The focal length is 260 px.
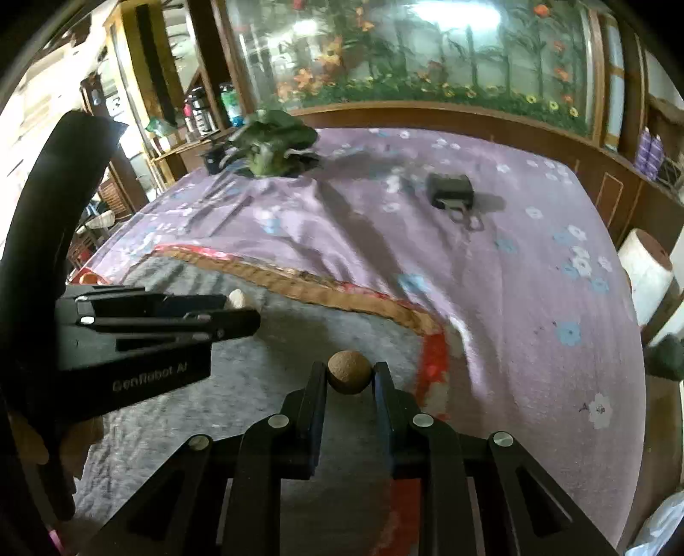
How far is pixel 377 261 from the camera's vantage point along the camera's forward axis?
0.208 meters

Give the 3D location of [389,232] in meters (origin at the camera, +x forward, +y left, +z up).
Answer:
(0.234, -0.041, 0.066)

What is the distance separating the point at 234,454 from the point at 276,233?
230 mm

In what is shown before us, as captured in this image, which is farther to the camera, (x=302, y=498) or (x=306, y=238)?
(x=306, y=238)

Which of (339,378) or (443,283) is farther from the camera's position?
(443,283)

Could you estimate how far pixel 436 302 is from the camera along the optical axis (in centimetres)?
17.3

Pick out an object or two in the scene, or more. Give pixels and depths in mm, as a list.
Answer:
- pale fruit (236, 298): 168 mm
- wooden headboard (470, 120): 807 mm
- small round brown fruit (349, 369): 110 mm

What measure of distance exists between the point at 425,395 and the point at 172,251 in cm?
31.1

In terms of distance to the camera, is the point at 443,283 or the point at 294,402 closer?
the point at 294,402

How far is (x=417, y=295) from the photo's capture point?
180 millimetres

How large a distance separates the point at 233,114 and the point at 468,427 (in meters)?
1.730

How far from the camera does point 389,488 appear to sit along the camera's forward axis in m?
0.102

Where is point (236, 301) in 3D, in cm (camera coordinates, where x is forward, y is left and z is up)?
(16.7, 7.3, 0.2)

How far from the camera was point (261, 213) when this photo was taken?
28.9 cm

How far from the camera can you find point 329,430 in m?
0.128

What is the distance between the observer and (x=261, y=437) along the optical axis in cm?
6.8

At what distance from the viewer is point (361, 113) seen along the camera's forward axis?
0.973 metres

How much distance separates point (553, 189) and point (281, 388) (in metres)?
0.400
